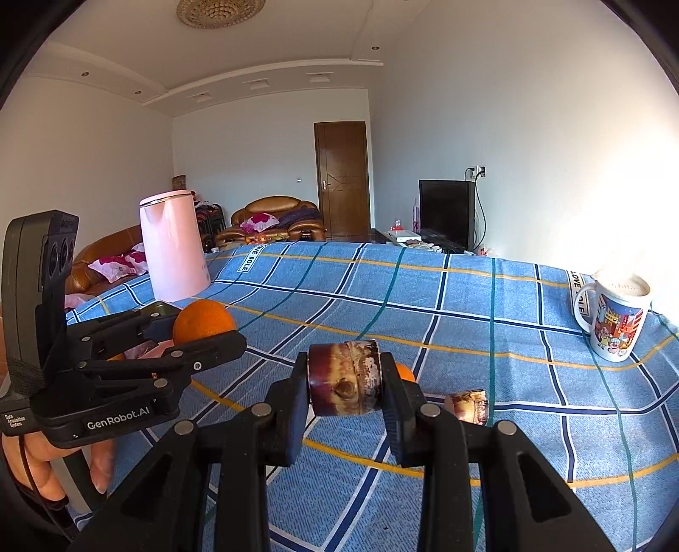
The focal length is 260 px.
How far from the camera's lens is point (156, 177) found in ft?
10.071

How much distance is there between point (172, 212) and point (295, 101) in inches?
172.96

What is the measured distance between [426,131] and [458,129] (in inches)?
22.90

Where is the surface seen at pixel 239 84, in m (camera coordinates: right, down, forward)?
(-1.555, -3.145, 2.766)

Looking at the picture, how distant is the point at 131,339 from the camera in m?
0.139

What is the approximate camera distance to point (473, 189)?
52.72 inches

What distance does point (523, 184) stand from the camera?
41.62 inches

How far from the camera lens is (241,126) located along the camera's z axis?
3518 millimetres

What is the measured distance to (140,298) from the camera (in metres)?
0.461

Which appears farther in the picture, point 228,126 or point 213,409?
point 228,126

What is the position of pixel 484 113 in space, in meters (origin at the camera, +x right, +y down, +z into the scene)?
(0.894, -1.128, 1.168)

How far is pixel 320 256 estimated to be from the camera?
0.479 meters

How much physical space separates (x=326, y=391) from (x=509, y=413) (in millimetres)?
178

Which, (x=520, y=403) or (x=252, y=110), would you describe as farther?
(x=252, y=110)

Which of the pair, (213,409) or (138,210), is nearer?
(213,409)

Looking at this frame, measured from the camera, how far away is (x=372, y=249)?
45.2cm

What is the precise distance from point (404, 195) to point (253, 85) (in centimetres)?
295.9
